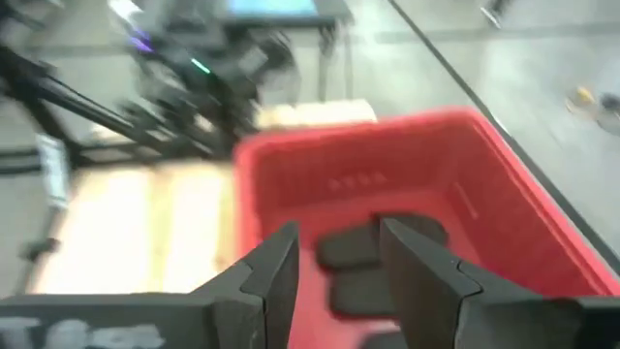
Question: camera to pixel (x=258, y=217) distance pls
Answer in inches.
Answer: 20.7 inches

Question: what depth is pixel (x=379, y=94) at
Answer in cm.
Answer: 244.6 centimetres

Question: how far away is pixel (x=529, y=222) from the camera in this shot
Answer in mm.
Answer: 456 millimetres

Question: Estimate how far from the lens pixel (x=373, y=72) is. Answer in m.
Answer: 2.663 metres

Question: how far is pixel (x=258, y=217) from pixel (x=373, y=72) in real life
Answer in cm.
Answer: 242.2 centimetres

